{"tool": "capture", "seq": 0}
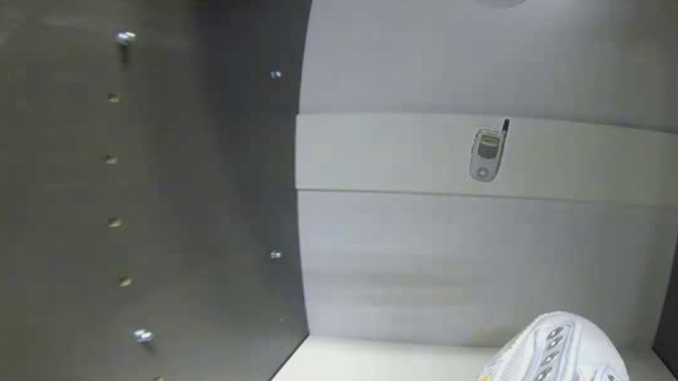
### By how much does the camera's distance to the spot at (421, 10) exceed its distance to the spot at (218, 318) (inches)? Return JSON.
{"result_in": 2.7}

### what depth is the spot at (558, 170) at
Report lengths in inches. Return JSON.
{"result_in": 11.9}

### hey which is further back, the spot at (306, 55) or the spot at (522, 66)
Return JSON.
{"result": "spot at (306, 55)"}

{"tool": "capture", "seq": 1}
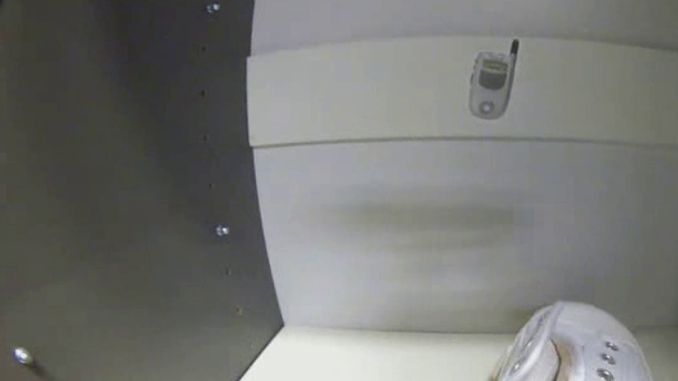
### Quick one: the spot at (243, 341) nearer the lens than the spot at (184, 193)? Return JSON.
{"result": false}

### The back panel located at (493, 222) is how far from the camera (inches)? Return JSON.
{"result_in": 10.0}

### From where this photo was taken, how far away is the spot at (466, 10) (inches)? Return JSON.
{"result_in": 9.1}

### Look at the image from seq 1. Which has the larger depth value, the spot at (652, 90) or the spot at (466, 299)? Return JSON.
{"result": "spot at (466, 299)"}

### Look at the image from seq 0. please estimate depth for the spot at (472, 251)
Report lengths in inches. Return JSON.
{"result_in": 13.1}

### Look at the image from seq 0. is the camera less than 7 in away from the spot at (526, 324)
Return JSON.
{"result": false}

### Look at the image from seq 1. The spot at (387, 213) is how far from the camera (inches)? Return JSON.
{"result_in": 10.8}

